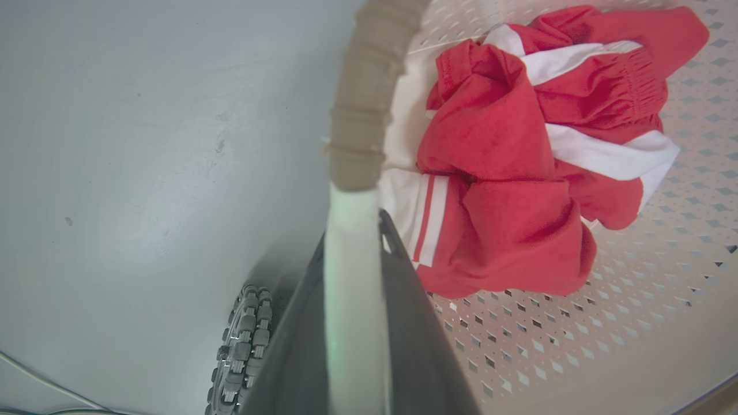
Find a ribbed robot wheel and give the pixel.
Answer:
(242, 346)

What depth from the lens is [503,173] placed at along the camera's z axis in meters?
0.168
